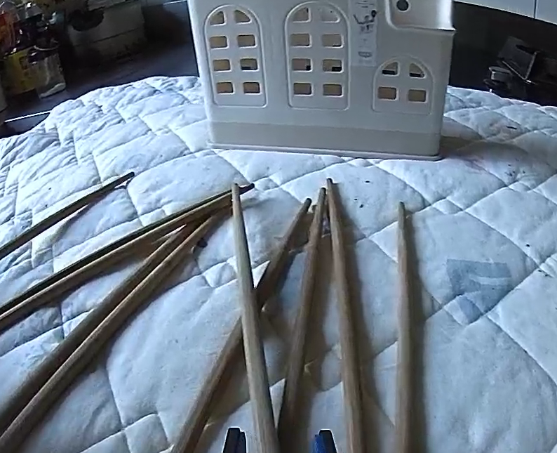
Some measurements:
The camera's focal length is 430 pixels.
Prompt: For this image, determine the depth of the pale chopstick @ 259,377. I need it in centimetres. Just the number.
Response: 15.2

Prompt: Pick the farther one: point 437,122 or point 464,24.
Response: point 464,24

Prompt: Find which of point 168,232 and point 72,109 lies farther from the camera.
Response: point 72,109

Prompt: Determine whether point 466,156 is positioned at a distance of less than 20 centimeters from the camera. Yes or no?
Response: no

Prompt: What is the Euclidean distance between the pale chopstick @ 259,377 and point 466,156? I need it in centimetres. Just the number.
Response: 27.0

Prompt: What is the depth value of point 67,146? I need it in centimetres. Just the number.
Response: 42.5

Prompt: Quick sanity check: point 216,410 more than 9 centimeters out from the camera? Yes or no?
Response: yes

